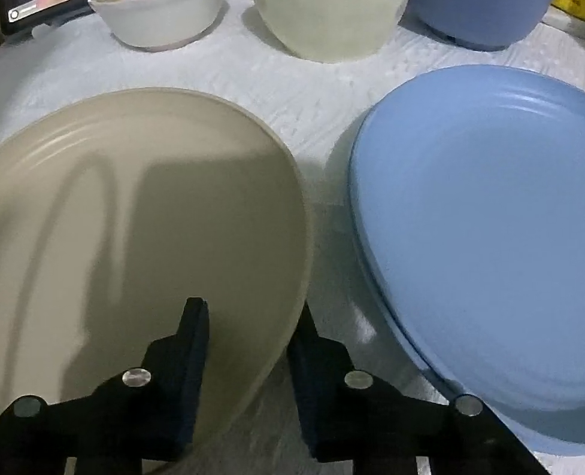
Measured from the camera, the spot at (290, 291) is 115 millimeters away.
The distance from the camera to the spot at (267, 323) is 120 millimeters.
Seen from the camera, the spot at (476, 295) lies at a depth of 133 millimeters.
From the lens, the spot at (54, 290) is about 135 millimeters away.
